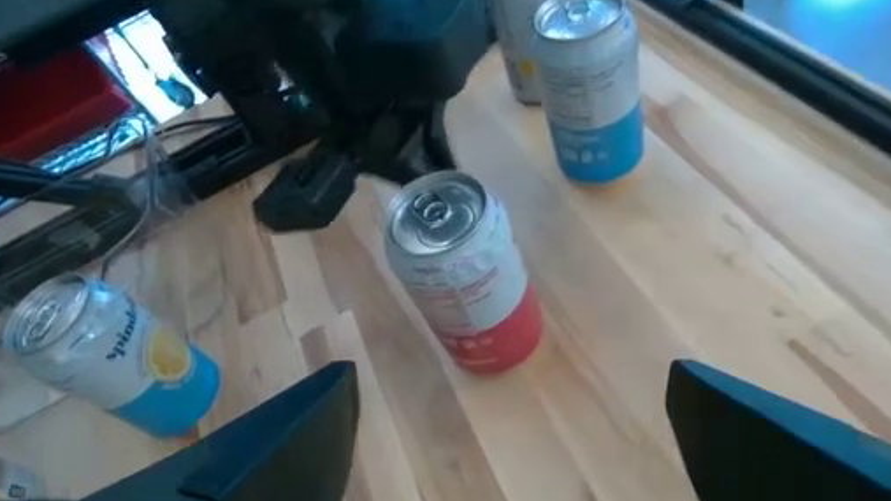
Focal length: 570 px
[INFO] measured fingertip distance to the white lemon soda can at 88,340: 0.311 m
